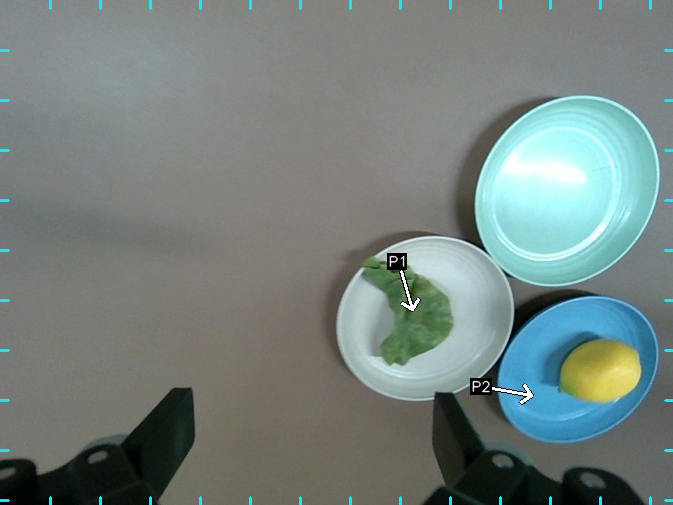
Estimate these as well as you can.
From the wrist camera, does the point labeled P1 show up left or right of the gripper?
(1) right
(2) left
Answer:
(1) right
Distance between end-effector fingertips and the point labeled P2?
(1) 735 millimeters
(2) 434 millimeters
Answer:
(2) 434 millimeters
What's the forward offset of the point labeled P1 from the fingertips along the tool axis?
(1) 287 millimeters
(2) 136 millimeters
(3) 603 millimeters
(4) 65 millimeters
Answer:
(1) 287 millimeters
